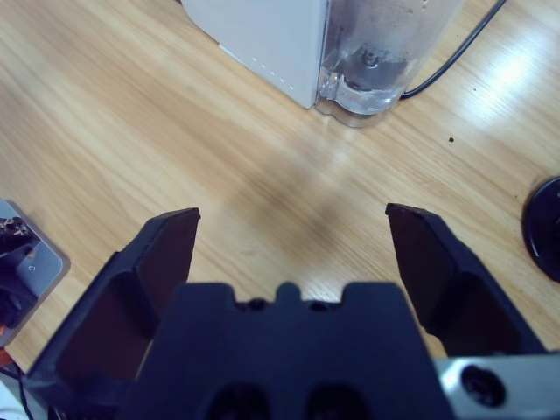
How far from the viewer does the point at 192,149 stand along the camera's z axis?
0.877 ft

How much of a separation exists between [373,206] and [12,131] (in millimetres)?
398

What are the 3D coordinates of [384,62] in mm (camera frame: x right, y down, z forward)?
(70, -115, 186)

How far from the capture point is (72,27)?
0.294 m

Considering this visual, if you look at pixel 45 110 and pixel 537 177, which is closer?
pixel 537 177

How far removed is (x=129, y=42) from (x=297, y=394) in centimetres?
38.2

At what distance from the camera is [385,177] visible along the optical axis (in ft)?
0.851

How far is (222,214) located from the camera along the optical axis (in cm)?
25.7

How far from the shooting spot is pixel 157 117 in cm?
27.3

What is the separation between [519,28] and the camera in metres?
0.281

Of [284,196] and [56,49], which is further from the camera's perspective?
[56,49]

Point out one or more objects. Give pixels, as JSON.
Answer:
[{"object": "cable", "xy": [457, 53]}, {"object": "water tank", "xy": [385, 52]}]

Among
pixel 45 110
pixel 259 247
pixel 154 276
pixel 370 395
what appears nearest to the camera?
pixel 370 395

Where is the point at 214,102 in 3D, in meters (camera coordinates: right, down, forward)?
(-0.076, -0.126, 0.274)

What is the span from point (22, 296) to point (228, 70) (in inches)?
11.96

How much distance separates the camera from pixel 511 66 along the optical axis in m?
0.274

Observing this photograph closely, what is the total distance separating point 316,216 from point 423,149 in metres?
0.129

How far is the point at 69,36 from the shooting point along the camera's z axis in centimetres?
29.2
